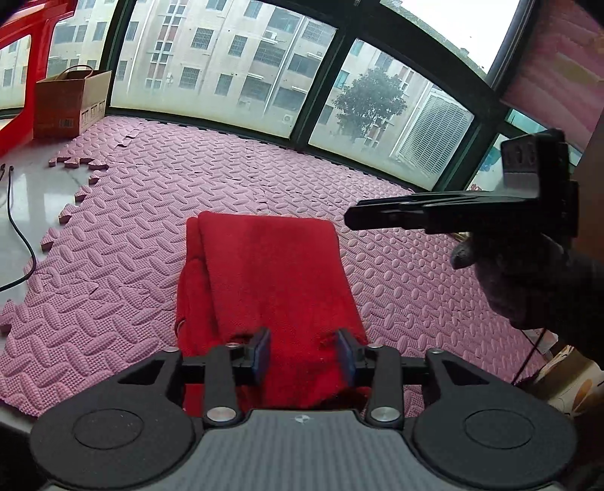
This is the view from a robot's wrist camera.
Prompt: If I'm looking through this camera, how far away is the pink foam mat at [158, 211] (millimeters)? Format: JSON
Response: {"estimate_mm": 337}

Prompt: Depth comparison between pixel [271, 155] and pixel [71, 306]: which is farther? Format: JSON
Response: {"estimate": "pixel [271, 155]"}

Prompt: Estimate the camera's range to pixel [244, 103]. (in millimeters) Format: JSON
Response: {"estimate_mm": 676}

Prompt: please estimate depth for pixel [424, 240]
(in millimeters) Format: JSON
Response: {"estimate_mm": 607}

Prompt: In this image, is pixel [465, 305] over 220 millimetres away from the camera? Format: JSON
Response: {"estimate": true}

